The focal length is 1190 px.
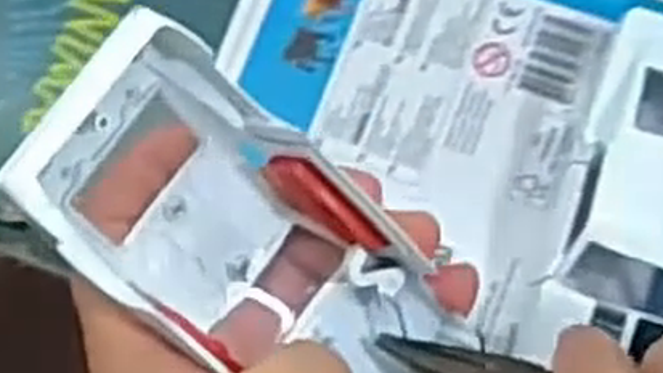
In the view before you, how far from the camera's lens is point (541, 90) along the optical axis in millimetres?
377

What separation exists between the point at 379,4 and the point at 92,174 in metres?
0.145

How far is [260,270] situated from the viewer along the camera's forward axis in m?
0.298

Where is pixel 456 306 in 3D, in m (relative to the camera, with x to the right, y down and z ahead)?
(0.031, 0.030, 0.308)

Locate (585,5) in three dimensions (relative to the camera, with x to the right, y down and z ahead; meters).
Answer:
(0.076, -0.055, 0.386)

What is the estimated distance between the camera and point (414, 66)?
37.7 centimetres

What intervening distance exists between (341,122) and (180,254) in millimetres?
101

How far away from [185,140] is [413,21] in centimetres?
11.9

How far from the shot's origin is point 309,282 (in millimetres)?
305

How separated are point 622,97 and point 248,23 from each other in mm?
112

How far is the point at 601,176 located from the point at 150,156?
5.14 inches

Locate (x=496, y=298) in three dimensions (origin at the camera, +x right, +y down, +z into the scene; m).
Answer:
(0.048, 0.033, 0.362)

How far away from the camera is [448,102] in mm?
375

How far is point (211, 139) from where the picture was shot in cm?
28.5

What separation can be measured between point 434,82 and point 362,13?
0.103ft

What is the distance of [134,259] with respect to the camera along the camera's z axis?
279 millimetres

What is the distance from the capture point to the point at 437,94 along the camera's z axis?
0.375 metres

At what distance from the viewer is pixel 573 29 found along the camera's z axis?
0.380m
